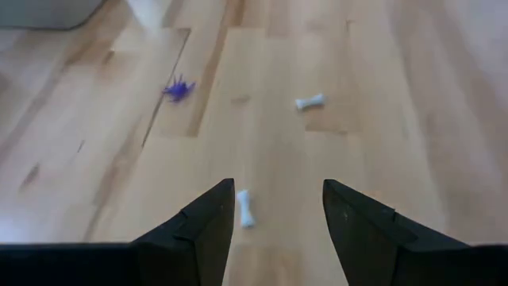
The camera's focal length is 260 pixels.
1. In your own frame, how far and which ways do you need to move to touch the purple spider? [cm]
Left by 8.4 centimeters, up by 2.1 centimeters, forward by 15.0 centimeters
